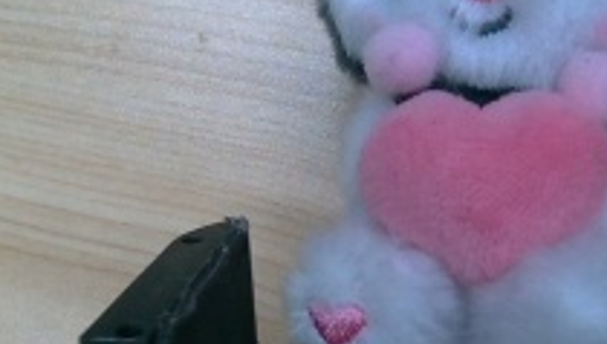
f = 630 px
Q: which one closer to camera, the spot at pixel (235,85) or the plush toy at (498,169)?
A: The plush toy at (498,169)
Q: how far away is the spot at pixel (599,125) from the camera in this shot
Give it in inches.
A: 3.0 inches
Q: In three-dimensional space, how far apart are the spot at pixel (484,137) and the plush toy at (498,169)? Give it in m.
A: 0.005 metres
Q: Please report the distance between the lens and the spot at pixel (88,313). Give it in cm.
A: 12.9 centimetres
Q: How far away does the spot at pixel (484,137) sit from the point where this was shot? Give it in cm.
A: 7.7 centimetres
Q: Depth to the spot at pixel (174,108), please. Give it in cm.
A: 13.8 centimetres
